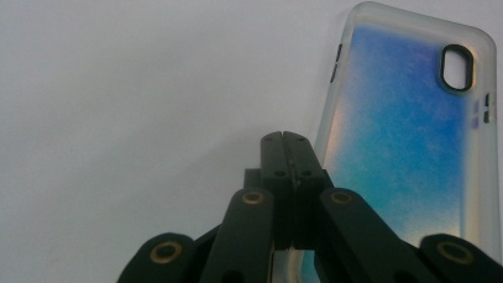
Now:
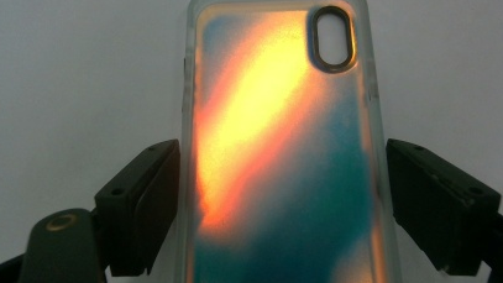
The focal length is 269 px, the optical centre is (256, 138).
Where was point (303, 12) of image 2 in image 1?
[435, 43]
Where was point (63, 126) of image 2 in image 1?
[225, 73]
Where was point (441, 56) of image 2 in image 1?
out of view
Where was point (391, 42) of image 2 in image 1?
[502, 85]
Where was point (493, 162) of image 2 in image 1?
out of view
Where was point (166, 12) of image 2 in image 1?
[320, 15]
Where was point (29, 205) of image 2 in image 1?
[186, 124]
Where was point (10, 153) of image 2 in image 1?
[179, 81]
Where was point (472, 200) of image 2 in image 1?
on the gripper
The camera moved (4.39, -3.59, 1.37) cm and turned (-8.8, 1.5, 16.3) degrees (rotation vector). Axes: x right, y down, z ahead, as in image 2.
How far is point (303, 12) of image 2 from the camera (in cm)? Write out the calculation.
Same point in image 1: (435, 43)
Lens distortion: small
Corrected for the turn = (435, 43) rotated by (8.8, -1.5, -16.3) degrees = (398, -54)
Disparity in x = 398 - 303 = 95 px
Pixels from centre = 398 - 256 = 142 px
Depth = (focal length × move right - pixels from centre × move ahead) / disparity = (269 × 4.39 - 142 × 1.37) / 95 = (1180.91 - 194.54) / 95 = 986.37 / 95 = 10.4 cm
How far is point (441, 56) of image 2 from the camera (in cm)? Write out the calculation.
Same point in image 1: out of view, so can't triangulate
Depth ≈ 11.7 cm
